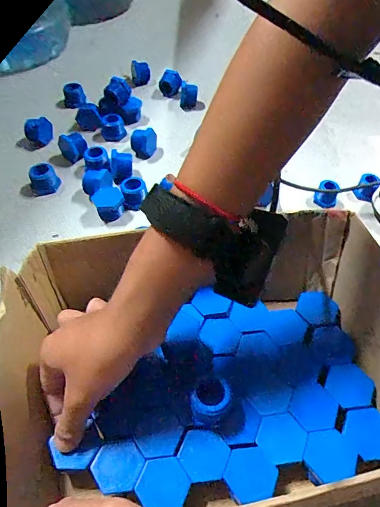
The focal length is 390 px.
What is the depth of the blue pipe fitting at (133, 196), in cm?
49.6
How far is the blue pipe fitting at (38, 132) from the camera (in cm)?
57.8
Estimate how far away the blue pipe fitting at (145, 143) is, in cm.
55.9
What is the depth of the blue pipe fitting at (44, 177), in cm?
51.5
